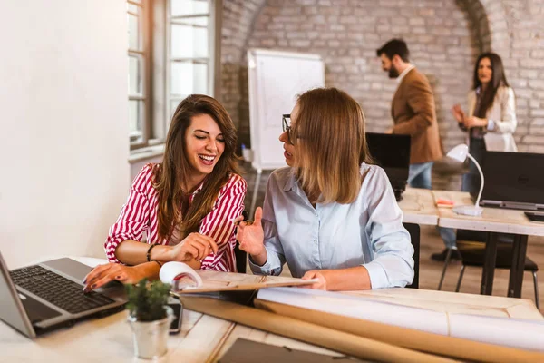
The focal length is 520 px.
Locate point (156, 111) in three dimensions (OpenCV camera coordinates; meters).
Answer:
(-0.94, -0.57, 4.21)

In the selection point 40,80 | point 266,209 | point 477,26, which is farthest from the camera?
point 477,26

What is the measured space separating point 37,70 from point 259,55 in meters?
2.38

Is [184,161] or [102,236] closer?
[184,161]

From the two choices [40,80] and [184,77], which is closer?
[40,80]

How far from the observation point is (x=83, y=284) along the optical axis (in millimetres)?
1235

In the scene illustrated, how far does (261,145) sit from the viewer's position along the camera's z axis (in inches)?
175

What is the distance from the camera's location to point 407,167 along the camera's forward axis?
2.97 meters

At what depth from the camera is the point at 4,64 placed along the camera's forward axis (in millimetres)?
2131

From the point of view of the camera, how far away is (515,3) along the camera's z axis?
448 centimetres

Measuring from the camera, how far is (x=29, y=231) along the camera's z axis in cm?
237

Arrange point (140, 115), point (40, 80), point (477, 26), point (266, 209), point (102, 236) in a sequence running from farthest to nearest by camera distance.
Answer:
point (477, 26), point (140, 115), point (102, 236), point (40, 80), point (266, 209)

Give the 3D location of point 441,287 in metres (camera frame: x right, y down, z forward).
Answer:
(1.12, 0.70, 3.44)

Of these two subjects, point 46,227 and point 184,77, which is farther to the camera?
point 184,77

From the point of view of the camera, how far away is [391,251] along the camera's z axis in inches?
56.5

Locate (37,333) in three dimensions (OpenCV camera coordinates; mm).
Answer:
(-453, 293, 1005)

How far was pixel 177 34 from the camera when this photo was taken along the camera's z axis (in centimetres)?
425

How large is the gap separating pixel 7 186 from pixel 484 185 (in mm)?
2311

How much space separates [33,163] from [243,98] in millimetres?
3040

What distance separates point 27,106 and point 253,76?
239 centimetres

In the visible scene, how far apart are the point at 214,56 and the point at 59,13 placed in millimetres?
2197

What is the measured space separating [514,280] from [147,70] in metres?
3.01

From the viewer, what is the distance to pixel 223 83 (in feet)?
16.1
